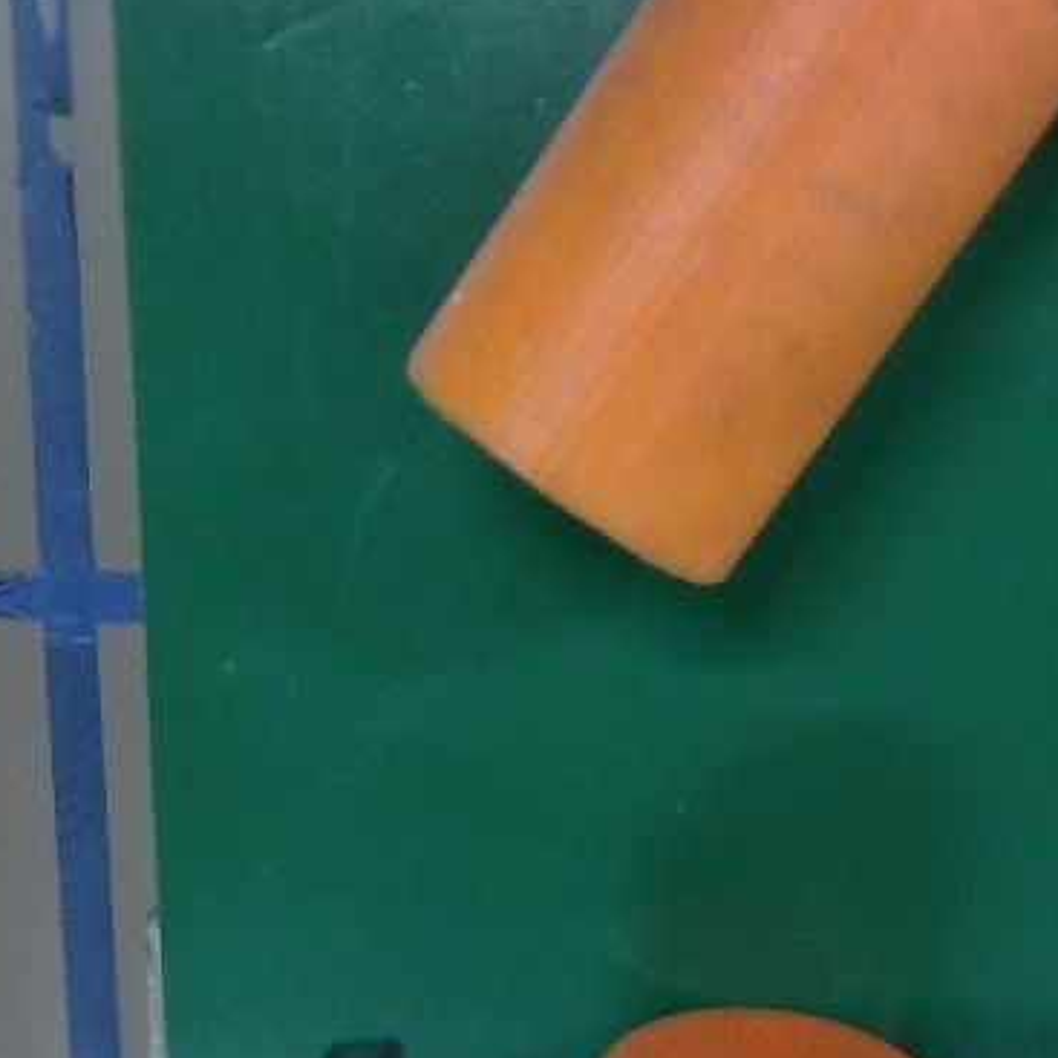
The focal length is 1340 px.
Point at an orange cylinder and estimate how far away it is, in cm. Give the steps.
Position in the image: (846, 61)
Opposite edges: (615, 52), (936, 282)
Size in the image = √((936 - 615)² + (282 - 52)²) = 395 px
True size ≈ 4.3 cm
Distance = focal length × true size / size in the image = 1340 × 4.3 / 395 = 14.6 cm
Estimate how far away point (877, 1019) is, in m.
0.192
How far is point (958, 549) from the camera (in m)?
0.181
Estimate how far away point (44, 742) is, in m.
0.258
